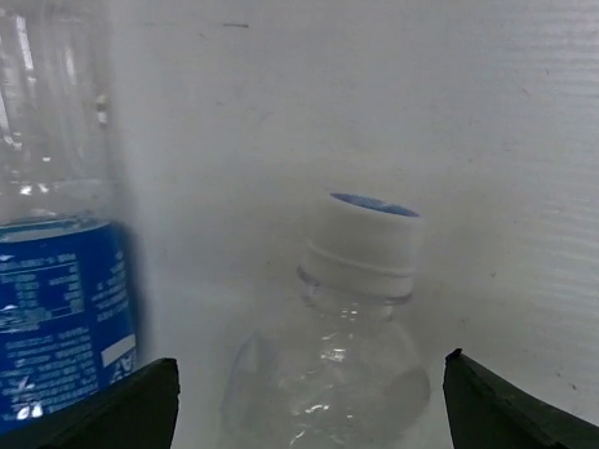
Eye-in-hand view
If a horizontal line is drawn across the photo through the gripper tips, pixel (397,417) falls below it.
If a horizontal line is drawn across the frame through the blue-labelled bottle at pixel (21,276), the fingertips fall below it.
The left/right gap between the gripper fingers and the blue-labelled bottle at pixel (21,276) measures 9.0 cm to the left.
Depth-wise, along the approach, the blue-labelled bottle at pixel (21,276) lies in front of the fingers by 2.6 cm.
